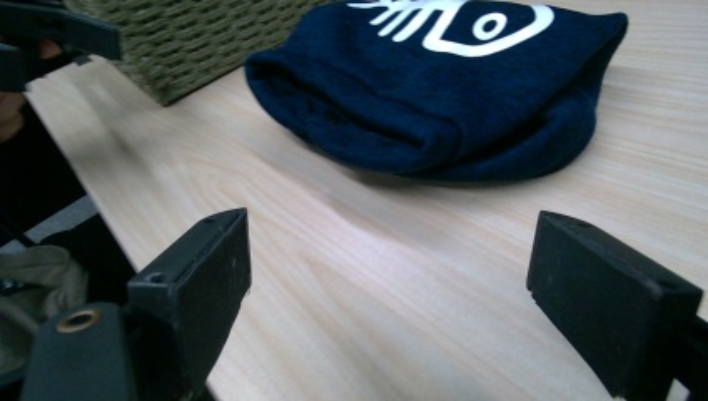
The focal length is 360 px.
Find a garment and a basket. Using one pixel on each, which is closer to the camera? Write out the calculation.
Garment: at (451, 92), depth ≈ 19.7 cm
Basket: at (192, 42), depth ≈ 35.1 cm
Compare the depths: 19.7 < 35.1
Answer: garment
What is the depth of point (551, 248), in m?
0.09
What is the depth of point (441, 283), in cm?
15.9
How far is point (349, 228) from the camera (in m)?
0.19
